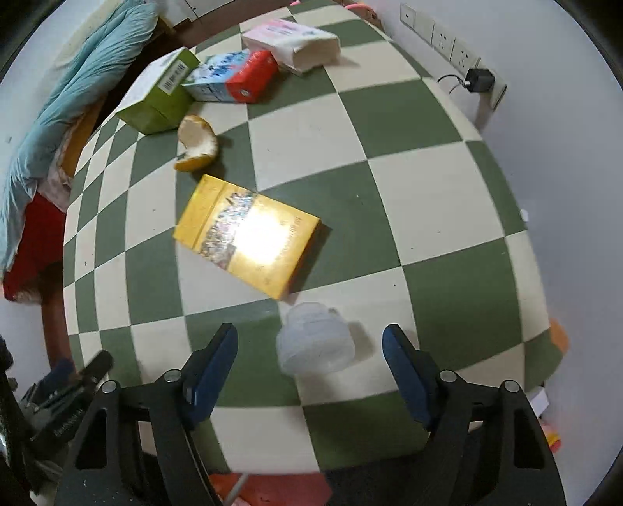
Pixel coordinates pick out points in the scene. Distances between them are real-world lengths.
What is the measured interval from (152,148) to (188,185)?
0.100m

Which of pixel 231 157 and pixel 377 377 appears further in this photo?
pixel 231 157

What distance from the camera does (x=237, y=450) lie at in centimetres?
14.9

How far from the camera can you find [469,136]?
140 millimetres

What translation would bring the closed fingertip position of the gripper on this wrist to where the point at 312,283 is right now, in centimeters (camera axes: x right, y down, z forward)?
(0.1, -2.4, 2.4)

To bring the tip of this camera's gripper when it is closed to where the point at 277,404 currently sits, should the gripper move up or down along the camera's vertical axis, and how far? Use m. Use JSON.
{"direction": "down", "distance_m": 0.062}

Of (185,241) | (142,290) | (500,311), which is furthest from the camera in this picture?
(142,290)

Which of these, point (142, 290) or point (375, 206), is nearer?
point (375, 206)

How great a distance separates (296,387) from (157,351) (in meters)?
0.129

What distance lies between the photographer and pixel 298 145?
169 millimetres

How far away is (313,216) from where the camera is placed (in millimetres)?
147

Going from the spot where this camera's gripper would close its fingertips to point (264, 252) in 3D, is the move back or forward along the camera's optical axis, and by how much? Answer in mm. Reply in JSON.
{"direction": "forward", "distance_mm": 21}

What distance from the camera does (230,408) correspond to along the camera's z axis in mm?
154

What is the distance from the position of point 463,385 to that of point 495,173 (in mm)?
158

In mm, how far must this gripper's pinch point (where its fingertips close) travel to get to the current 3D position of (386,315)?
48

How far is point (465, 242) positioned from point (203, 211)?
18.5cm

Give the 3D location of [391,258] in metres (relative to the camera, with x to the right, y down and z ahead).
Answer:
(0.051, -0.004, 0.145)

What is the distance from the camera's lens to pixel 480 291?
129mm

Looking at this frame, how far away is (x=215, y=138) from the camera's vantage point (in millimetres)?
177

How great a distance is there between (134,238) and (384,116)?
0.256 m

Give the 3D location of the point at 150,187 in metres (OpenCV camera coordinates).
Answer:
(-0.165, -0.081, 0.202)

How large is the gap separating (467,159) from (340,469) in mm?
250

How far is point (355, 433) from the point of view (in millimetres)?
134

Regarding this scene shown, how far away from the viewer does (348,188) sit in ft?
0.512

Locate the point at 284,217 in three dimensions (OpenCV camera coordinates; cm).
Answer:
(-1.6, -3.0, 15.0)

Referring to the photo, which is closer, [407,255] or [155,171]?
[407,255]

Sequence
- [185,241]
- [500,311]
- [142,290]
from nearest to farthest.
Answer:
[500,311] < [185,241] < [142,290]
